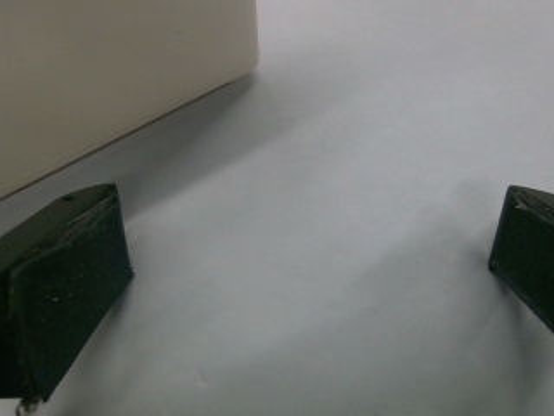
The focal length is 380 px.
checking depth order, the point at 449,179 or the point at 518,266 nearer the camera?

point at 518,266

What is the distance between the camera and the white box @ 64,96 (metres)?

0.088

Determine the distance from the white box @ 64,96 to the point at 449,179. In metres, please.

0.102

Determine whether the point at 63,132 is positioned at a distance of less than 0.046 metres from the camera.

No.

